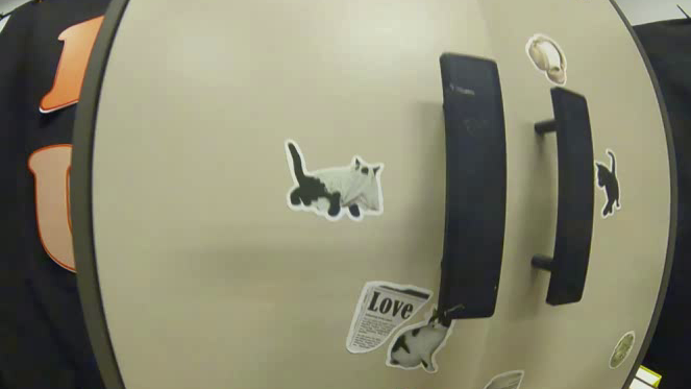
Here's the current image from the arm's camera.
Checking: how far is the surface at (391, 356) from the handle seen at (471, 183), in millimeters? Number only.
129
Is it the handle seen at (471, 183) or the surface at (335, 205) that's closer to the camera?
handle seen at (471, 183)
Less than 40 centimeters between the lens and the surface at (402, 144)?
yes
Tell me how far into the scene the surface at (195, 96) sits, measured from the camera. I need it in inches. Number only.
6.7
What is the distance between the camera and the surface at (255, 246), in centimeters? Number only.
17.4
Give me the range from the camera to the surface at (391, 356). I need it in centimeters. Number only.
18.3
